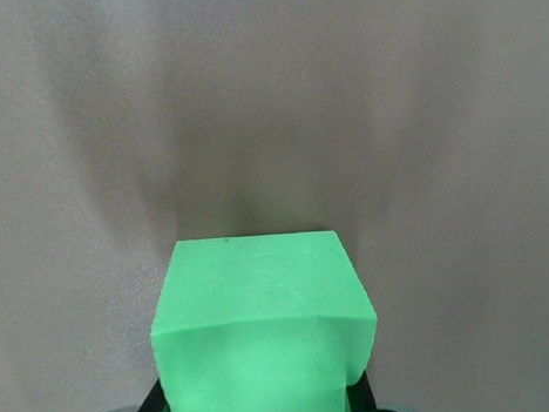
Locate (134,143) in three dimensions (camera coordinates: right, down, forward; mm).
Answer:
(-48, -21, 158)

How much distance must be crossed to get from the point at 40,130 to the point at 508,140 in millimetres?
169

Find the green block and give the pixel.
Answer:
(257, 342)

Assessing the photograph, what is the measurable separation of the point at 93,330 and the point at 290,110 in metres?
0.114

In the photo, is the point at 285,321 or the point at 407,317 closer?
the point at 285,321

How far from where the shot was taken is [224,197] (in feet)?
0.549

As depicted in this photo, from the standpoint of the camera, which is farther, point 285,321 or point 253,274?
point 253,274

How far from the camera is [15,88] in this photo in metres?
0.148

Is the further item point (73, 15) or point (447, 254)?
point (447, 254)

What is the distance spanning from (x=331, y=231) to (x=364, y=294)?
4.5 centimetres

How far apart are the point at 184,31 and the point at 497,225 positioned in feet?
0.468

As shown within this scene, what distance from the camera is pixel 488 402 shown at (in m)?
0.218

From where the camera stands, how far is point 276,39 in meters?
0.151

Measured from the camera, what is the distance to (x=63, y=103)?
0.151 m

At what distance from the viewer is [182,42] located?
0.148 m

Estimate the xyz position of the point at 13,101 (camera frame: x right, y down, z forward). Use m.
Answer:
(-0.084, -0.034, 0.149)

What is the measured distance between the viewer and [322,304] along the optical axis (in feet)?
0.409

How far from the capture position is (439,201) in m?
0.177
